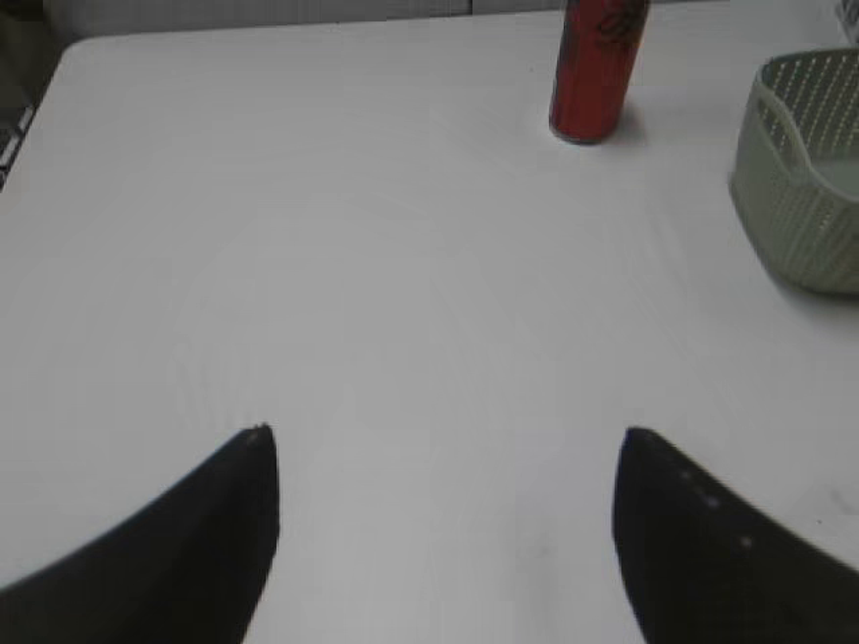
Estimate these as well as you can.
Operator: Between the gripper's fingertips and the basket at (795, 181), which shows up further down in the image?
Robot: the gripper's fingertips
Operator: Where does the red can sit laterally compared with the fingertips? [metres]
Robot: right 0.112
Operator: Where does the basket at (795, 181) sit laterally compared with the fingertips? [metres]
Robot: right 0.208
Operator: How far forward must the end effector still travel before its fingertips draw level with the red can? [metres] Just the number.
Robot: 0.388
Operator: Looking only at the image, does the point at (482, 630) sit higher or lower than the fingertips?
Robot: lower
